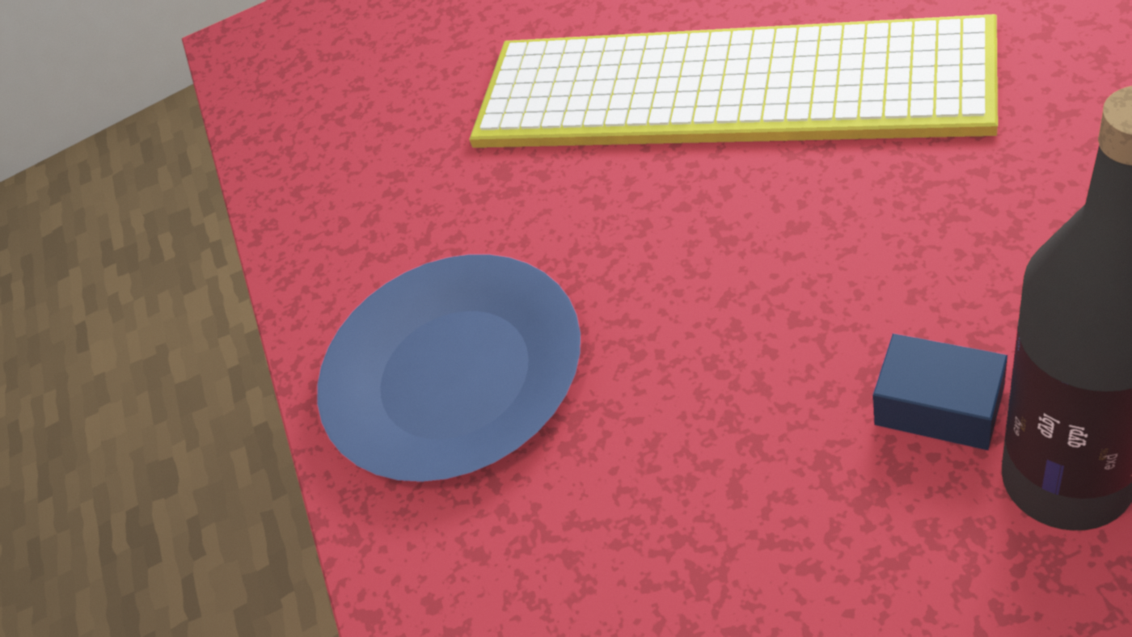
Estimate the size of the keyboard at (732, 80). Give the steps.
Physical span: about 43.0 cm
Edges: (488, 86), (996, 75)
Span in the image = sqrt((996 - 488)^2 + (86 - 75)^2) = 508 px
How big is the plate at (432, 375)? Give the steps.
Physical span: about 20.2 cm
Edges: (325, 429), (572, 305)
Span in the image = sqrt((572 - 325)^2 + (429 - 305)^2) = 276 px
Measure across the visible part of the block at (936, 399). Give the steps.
Physical span: about 6.1 cm
Edges: (928, 437), (948, 344)
Span in the image = sqrt((948 - 928)^2 + (437 - 344)^2) = 95 px
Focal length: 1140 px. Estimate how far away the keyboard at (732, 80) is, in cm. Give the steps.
Depth = focal length * physical span / span in the image = 1140 * 43.0 / 508 = 96.5 cm
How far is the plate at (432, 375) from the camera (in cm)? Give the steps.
Depth = focal length * physical span / span in the image = 1140 * 20.2 / 276 = 83.4 cm
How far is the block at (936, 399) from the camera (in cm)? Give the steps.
Depth = focal length * physical span / span in the image = 1140 * 6.1 / 95 = 73.2 cm
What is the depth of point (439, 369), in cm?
85.7
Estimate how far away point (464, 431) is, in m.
0.82
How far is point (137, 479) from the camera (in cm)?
203.8
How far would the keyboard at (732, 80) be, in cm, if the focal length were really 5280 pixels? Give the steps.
Depth = focal length * physical span / span in the image = 5280 * 43.0 / 508 = 446.9 cm
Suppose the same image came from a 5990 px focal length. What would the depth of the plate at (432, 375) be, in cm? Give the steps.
Depth = focal length * physical span / span in the image = 5990 * 20.2 / 276 = 438.4 cm
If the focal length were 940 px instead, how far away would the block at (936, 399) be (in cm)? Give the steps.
Depth = focal length * physical span / span in the image = 940 * 6.1 / 95 = 60.4 cm
